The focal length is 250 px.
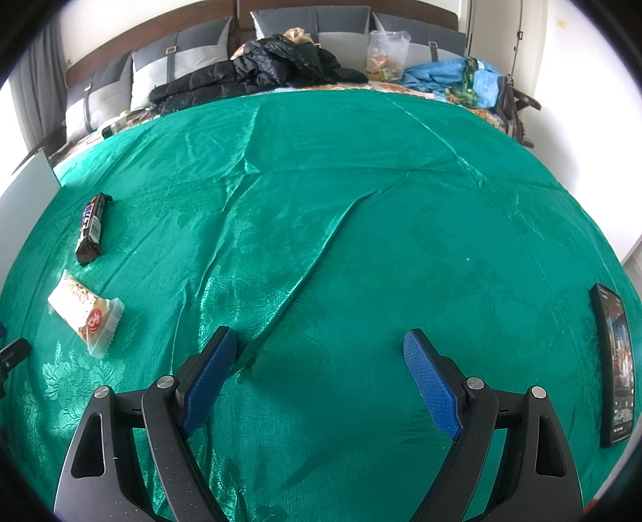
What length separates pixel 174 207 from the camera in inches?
7.35

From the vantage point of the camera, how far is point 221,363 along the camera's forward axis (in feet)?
0.31

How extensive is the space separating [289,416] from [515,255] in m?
0.20

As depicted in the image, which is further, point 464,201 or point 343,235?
point 464,201

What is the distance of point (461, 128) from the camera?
330mm

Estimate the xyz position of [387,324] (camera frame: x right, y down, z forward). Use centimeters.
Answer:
(3.7, 3.0, 12.4)

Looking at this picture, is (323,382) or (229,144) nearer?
(323,382)

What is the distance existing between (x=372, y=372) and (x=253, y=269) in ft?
0.29

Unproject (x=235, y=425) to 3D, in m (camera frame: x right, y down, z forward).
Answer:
(-0.038, 0.072, 0.092)

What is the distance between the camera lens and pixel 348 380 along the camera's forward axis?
107mm

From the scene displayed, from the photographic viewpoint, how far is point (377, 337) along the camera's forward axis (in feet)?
0.39

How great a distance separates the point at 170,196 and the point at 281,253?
0.14 m

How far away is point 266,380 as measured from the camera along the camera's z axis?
4.20 inches

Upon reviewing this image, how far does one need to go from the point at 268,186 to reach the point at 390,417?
187mm

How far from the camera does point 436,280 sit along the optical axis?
0.462 ft

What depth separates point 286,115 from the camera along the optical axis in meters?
0.32

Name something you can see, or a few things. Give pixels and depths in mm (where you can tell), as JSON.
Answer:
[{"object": "snack bag", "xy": [385, 56], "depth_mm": 808}, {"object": "black phone", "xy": [614, 363]}, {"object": "cake snack", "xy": [84, 312]}, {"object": "bar", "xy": [91, 228]}]

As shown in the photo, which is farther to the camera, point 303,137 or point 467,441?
point 303,137
